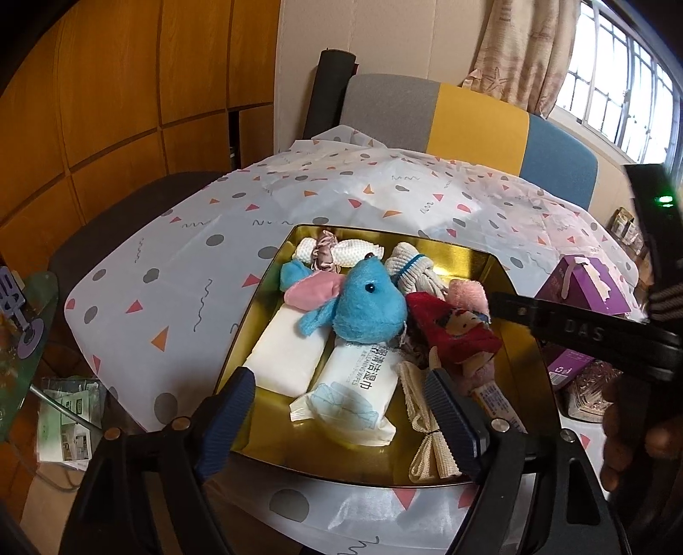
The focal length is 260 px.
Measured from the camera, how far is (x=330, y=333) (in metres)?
0.248

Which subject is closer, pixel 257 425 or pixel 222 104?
pixel 257 425

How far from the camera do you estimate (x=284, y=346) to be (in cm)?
22.7

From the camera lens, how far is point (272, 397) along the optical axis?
0.703 feet

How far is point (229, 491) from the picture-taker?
15.2cm

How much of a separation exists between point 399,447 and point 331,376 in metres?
0.085

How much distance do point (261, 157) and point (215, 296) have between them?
127.7 centimetres

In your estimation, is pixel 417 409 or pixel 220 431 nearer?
pixel 220 431

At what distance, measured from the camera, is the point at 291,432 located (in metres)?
0.194

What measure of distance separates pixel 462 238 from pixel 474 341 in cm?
32.4

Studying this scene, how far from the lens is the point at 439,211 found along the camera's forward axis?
1.624 ft

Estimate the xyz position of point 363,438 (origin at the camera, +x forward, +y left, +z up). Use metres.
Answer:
(0.180, -0.018, -0.107)

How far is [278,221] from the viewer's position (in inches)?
16.73

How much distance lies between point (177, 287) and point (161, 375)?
13.5 centimetres

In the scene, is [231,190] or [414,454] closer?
[414,454]

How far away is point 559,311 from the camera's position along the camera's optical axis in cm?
8.5

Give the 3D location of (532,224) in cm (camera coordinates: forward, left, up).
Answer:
(57.4, -54.9, 21.0)

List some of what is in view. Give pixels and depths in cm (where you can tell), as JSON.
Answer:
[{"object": "red Santa sock", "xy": [452, 328], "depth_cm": 20.5}, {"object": "glass side table", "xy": [41, 302]}, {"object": "blue plush", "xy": [367, 303], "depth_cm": 20.5}, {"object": "gold tin tray", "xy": [521, 363], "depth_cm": 22.4}, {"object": "pink plush", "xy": [469, 294], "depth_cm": 24.7}]
